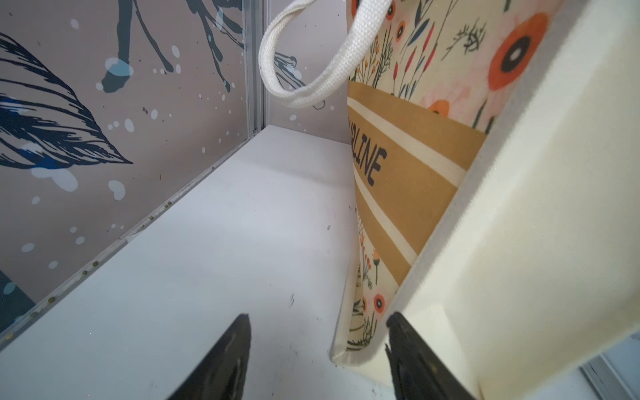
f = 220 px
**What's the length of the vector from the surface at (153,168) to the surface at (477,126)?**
15.3in

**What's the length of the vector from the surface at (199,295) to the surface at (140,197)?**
7.7in

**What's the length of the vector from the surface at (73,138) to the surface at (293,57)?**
16.0in

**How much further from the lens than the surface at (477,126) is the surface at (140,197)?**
9.0in

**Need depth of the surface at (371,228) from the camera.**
6.9in

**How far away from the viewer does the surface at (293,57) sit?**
19.6in

